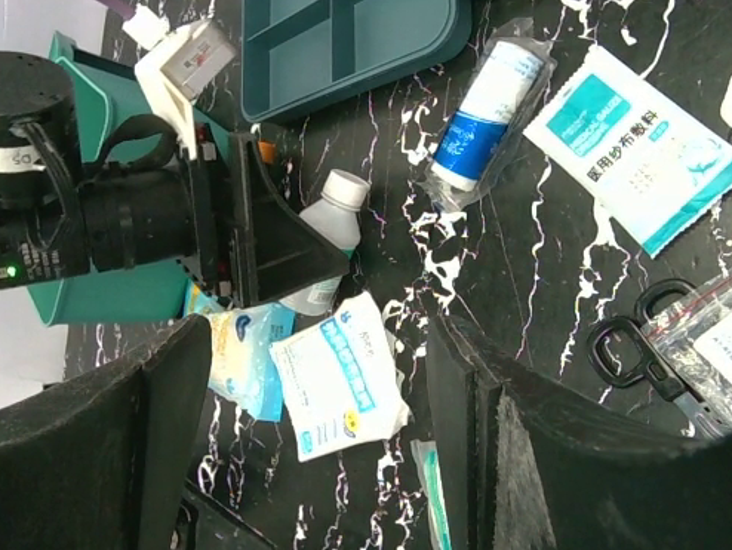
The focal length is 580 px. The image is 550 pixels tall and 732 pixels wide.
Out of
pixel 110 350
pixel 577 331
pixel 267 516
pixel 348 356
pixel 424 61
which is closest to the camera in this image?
pixel 577 331

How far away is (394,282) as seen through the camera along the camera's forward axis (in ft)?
1.31

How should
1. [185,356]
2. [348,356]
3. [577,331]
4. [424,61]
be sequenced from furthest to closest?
[348,356] > [424,61] > [577,331] > [185,356]

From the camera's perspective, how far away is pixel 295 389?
0.43 metres

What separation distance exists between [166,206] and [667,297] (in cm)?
26.1

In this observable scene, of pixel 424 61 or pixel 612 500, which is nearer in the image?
pixel 612 500

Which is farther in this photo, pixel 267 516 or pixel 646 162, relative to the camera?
pixel 267 516

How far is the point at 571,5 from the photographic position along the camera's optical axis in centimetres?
32.1

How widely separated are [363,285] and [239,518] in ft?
0.80

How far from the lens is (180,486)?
11.9 centimetres

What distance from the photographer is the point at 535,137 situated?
32.9 cm

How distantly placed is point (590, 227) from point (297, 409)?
244mm

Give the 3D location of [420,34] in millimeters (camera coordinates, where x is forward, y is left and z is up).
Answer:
(391, -37, 163)

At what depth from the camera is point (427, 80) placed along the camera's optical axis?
0.39 meters

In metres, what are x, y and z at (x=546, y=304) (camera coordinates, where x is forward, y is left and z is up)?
(0.324, -0.099, -0.016)

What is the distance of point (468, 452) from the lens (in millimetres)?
105

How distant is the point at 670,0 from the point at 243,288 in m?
0.27

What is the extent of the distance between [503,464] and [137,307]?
0.52 meters

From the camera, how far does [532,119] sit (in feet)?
1.09

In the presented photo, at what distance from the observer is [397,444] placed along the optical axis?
0.39 meters

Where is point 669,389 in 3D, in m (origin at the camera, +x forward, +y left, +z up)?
(0.277, -0.142, -0.053)

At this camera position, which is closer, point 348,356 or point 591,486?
point 591,486

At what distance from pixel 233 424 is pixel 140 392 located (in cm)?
44.4
